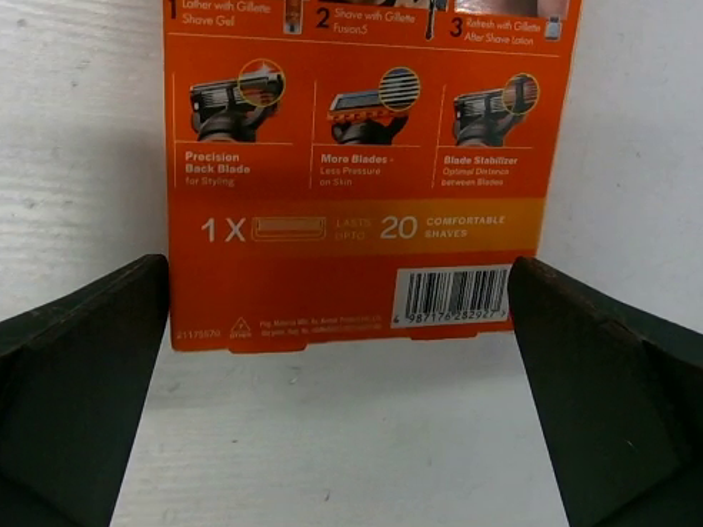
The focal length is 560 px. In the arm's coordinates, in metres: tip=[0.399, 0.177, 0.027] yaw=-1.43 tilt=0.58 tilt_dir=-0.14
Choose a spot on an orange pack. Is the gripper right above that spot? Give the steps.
Orange pack: pixel (373, 4)
Where the gripper would land: (328, 260)
Error right in the picture ≈ 0.008 m
Error up in the picture ≈ 0.064 m
Picture right, in the arm's axes = (cos(yaw), sin(yaw)) = (cos(-1.43), sin(-1.43)) = (0.140, -0.990)
Picture up, in the arm's axes = (-sin(yaw), cos(yaw)) = (0.990, 0.140)
Move = error right × picture right + error up × picture up = 0.008 × (0.140, -0.990) + 0.064 × (0.990, 0.140) = (0.064, 0.001) m
Target = tip + move = (0.399, 0.177) + (0.064, 0.001) = (0.463, 0.178) m
Distance to move = √(0.064² + 0.001²) = 0.064 m
Lined up (within 0.02 m)? 0.064 ≥ 0.02, so no
